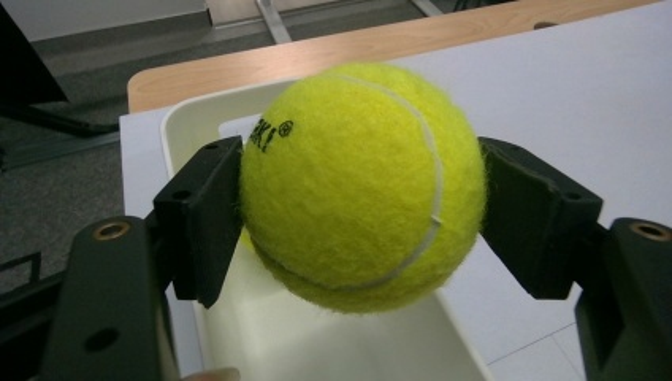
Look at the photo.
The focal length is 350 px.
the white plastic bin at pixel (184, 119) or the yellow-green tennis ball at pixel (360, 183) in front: The yellow-green tennis ball.
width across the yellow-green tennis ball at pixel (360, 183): 5.4 centimetres.
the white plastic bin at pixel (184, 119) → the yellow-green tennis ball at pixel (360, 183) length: 17.8 centimetres.
